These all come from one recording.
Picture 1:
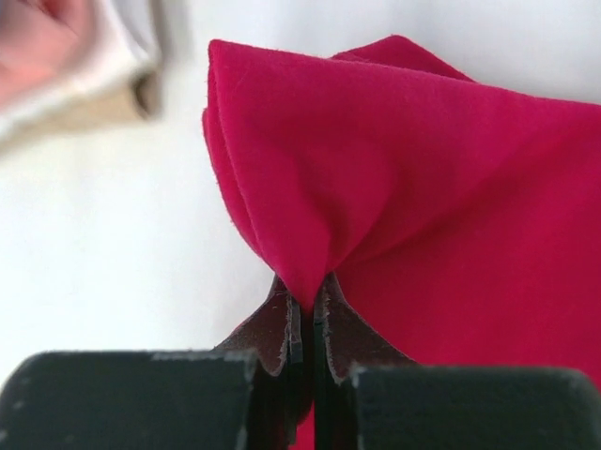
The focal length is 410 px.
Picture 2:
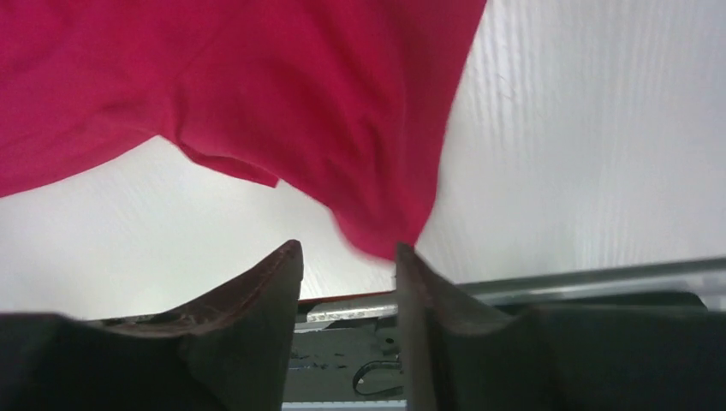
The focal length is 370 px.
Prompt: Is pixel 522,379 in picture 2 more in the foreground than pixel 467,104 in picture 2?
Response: Yes.

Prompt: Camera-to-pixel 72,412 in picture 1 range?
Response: The depth of pixel 72,412 in picture 1 is 3.2 centimeters.

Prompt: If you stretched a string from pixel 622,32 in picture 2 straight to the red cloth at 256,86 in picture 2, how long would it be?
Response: Measured point to point, pixel 622,32 in picture 2 and the red cloth at 256,86 in picture 2 are 16.0 centimeters apart.

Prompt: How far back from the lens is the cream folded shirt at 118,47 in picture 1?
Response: The range from the camera to the cream folded shirt at 118,47 in picture 1 is 21.1 centimeters.

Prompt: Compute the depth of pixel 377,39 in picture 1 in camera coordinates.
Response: Seen from the camera, pixel 377,39 in picture 1 lies at a depth of 19.2 centimeters.

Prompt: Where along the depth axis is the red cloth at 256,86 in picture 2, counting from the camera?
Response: The image puts the red cloth at 256,86 in picture 2 at a depth of 18.1 centimeters.

